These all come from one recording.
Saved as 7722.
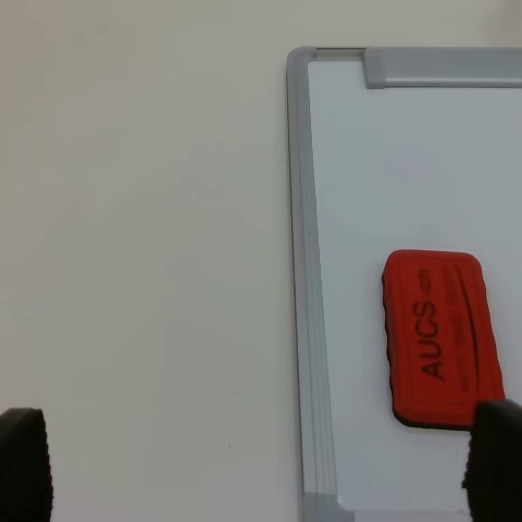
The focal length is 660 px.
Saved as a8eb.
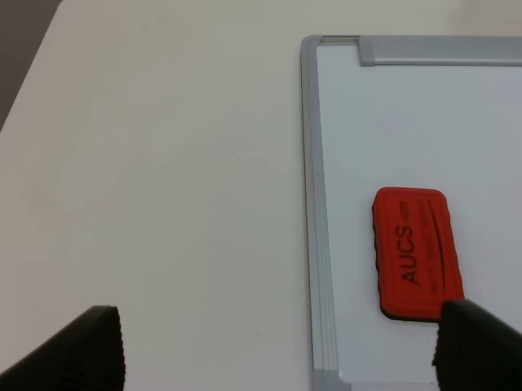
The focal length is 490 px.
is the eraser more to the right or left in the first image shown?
Right.
